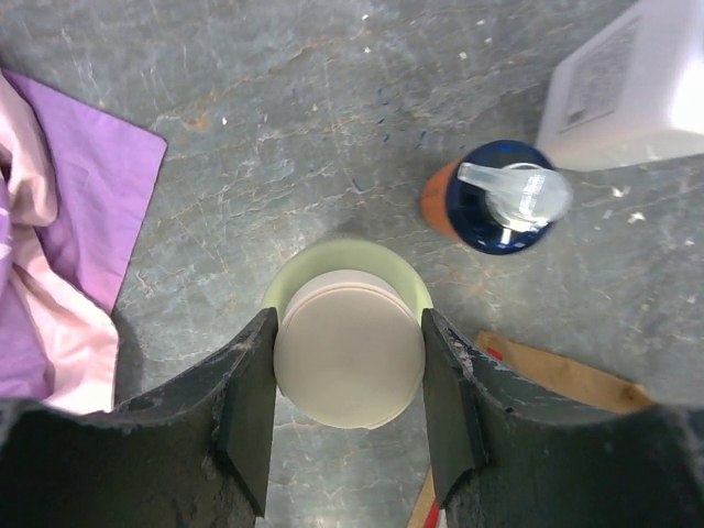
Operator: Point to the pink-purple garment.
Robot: (55, 242)
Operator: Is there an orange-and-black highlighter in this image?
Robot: Nope
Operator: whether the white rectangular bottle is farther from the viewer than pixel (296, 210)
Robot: Nope
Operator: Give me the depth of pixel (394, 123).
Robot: About 0.330 meters
